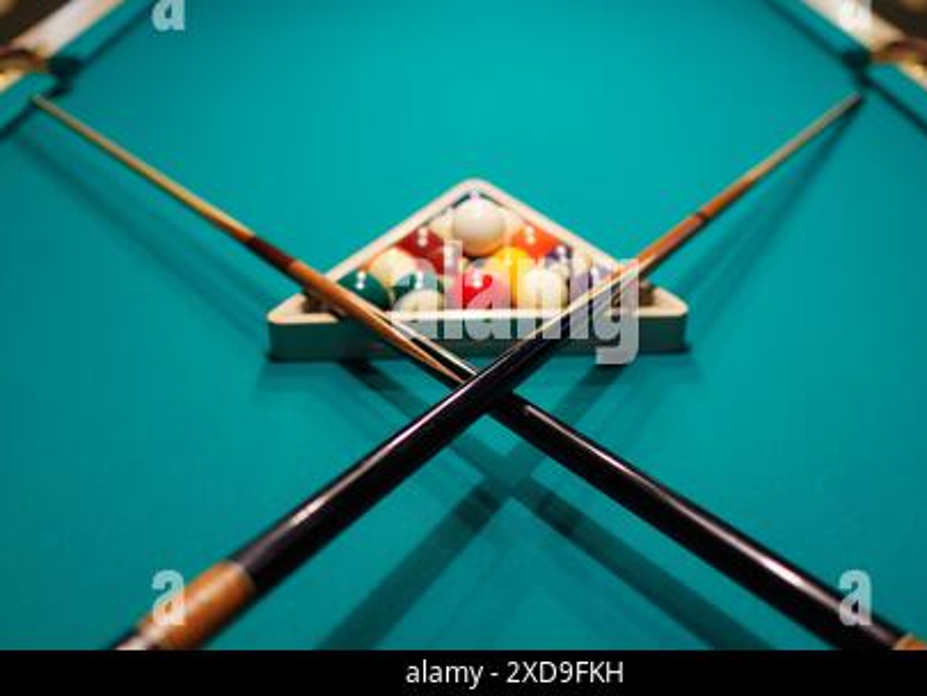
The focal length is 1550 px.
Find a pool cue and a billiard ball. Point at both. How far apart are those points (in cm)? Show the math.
Pool cue: pixel (607, 463), depth ~ 135.0 cm
Billiard ball: pixel (479, 225), depth ~ 167.2 cm
Difference in the image plane ~ 25.7 cm
Depth difference = 167.2 - 135.0 = 32.2 cm
Distance = sqrt(difference in the image plane**2 + depth difference**2) = sqrt(25.7**2 + 32.2**2) = 41.2 cm
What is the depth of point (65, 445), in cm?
146.9
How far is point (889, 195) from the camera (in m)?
1.89
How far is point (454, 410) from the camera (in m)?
1.38
